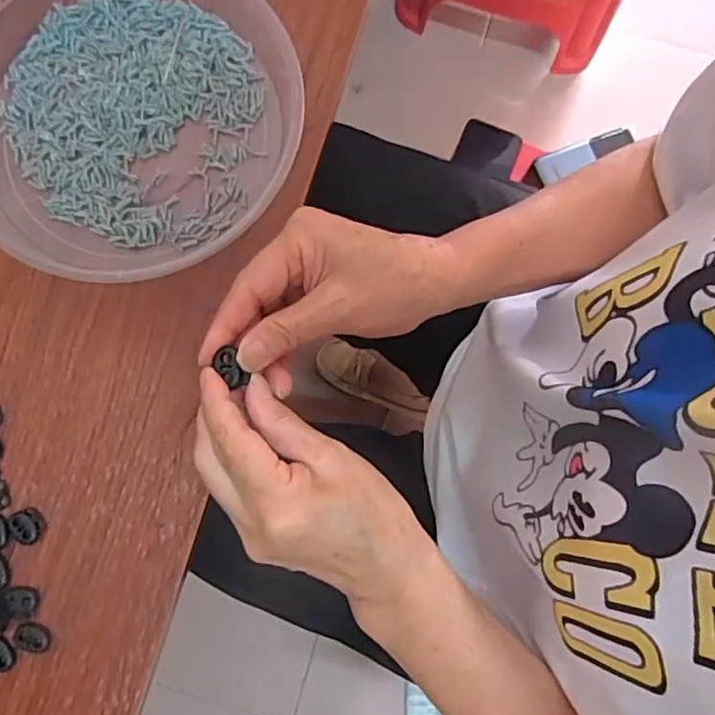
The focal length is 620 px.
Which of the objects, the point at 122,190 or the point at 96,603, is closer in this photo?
the point at 96,603

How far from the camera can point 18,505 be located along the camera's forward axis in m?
0.38

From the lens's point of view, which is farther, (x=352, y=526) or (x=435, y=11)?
(x=435, y=11)

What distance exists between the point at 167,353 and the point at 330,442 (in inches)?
6.60

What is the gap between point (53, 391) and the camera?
1.321 feet

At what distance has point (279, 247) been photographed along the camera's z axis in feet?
0.98

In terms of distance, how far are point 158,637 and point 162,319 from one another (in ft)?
0.67

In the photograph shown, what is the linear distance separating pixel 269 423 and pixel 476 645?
0.14 metres

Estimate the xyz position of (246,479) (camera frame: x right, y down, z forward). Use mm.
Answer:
(-50, 54, 269)

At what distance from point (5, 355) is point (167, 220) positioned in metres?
0.14

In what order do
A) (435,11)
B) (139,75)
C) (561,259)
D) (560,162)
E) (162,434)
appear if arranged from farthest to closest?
(435,11) > (560,162) > (139,75) > (162,434) > (561,259)

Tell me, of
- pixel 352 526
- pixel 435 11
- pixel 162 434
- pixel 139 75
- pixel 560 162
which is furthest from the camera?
pixel 435 11

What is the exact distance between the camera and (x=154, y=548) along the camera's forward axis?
38.6cm

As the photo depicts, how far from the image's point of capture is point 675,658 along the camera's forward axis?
222 mm

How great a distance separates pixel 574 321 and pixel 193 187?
266 mm

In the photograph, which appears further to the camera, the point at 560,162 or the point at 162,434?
the point at 560,162

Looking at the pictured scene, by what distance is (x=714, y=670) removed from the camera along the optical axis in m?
0.21

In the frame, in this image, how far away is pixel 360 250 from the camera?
11.84 inches

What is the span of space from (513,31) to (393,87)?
214 millimetres

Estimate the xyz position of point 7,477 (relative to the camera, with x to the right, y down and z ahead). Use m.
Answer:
(-0.225, 0.077, 0.385)

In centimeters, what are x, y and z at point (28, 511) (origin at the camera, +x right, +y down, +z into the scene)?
(-20.9, 9.8, 38.0)

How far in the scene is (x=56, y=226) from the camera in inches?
16.52

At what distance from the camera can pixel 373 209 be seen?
0.51 meters
